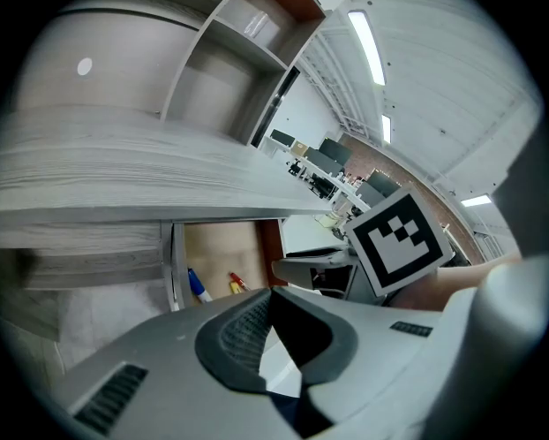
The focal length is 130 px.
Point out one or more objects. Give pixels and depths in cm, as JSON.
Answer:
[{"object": "red pen", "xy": [237, 278], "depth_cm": 22.7}, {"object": "blue marker", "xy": [197, 284], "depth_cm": 16.8}]

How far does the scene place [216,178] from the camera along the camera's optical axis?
12.9 centimetres

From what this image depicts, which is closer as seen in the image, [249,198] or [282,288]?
[282,288]

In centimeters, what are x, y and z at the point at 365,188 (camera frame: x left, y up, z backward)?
(-139.0, 47.3, -178.1)

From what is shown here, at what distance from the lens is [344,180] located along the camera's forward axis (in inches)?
81.71

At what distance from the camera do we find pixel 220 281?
0.673 feet

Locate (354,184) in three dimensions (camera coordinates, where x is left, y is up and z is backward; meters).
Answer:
(-1.294, 0.575, -1.943)

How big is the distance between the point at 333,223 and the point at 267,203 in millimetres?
2530

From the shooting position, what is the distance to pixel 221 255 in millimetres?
220

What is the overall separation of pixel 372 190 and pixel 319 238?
1080 millimetres

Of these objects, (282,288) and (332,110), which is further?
(332,110)

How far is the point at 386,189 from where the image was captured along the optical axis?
1615 millimetres

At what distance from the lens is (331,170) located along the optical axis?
6.980 feet

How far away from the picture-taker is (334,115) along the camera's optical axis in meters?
3.60

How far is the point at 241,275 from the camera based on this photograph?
9.40 inches

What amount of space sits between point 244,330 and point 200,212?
84 mm

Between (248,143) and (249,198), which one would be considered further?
(248,143)

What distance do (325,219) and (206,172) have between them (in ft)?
7.93
